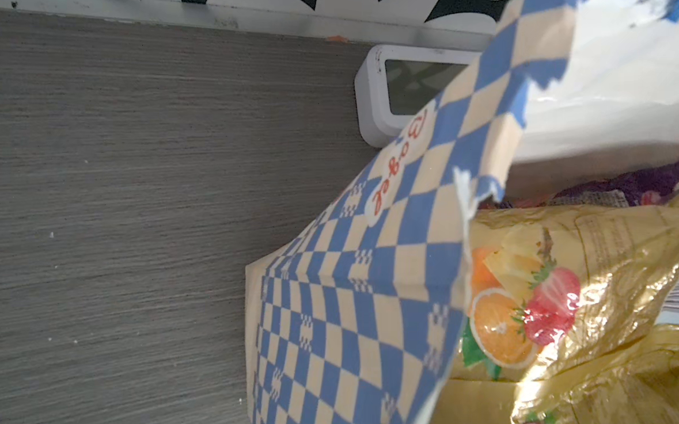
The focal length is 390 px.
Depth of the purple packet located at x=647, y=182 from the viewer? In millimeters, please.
186 millimeters
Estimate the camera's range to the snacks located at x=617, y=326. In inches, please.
7.0 inches
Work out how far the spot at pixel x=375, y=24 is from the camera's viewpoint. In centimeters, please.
43.0 centimeters
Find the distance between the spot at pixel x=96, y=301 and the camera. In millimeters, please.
294 millimeters
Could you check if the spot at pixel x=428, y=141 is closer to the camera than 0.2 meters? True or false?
True
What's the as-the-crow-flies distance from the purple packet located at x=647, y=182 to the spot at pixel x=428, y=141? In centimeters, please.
16.2 centimeters
